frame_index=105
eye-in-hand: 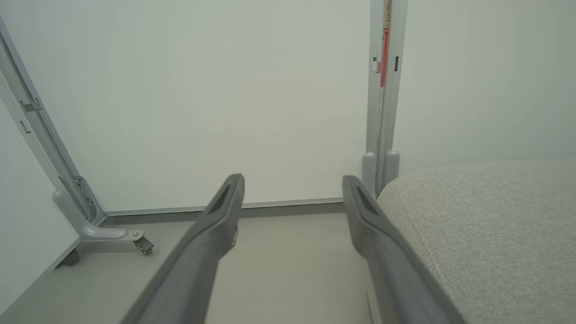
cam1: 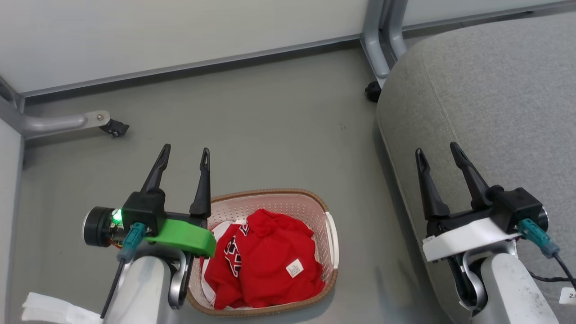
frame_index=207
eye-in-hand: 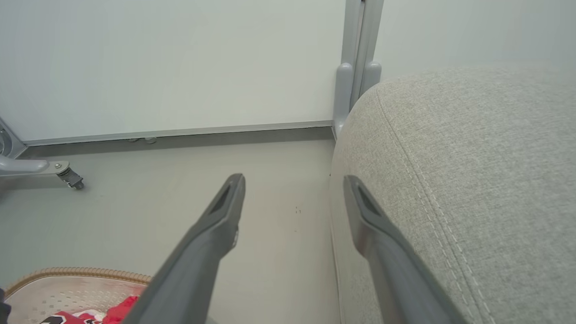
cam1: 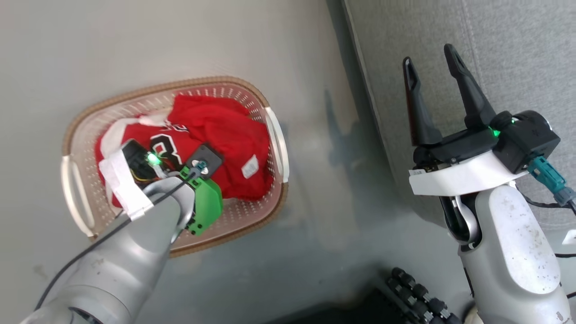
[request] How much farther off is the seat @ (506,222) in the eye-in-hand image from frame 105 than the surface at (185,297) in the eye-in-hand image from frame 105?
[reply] 22.1 cm
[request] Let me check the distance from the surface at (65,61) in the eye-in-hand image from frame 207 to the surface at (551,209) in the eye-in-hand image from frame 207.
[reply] 82.4 cm
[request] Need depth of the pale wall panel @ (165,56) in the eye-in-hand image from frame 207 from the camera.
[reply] 55.2 cm
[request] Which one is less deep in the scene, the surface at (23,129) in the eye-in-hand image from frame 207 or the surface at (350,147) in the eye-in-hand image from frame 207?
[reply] the surface at (350,147) in the eye-in-hand image from frame 207
